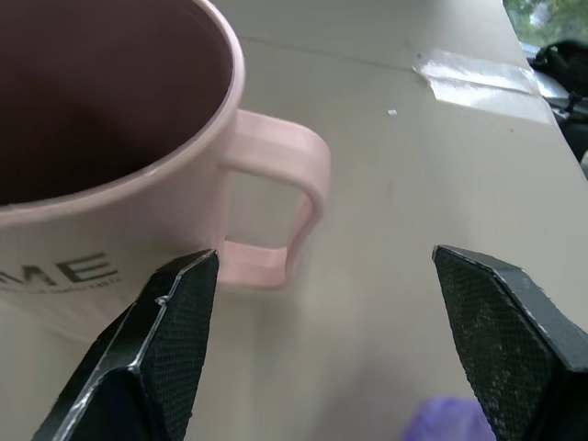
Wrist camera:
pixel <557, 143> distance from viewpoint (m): 0.26
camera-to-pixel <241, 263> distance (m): 0.15
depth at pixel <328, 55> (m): 0.25
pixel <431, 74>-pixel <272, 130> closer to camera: pixel <272, 130>
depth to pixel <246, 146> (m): 0.09
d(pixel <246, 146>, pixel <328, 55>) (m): 0.19
